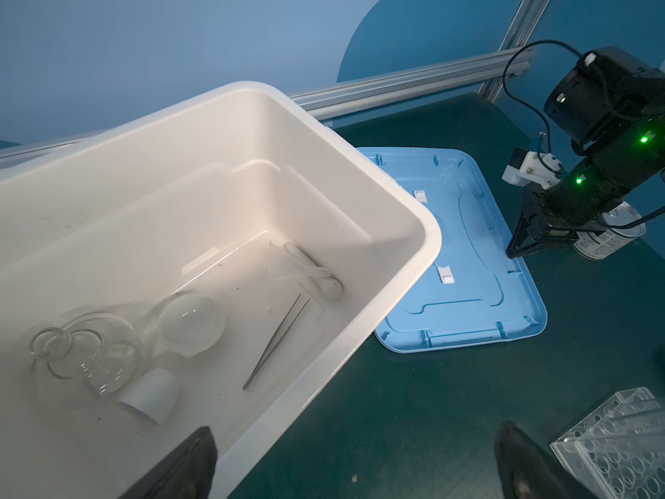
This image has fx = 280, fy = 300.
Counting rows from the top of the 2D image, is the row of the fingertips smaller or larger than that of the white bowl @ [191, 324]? larger
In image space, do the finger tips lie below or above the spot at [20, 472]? above
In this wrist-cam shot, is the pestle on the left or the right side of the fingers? left
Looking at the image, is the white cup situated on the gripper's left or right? left
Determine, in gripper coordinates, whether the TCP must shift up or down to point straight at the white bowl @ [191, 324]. down
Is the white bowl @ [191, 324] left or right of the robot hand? left
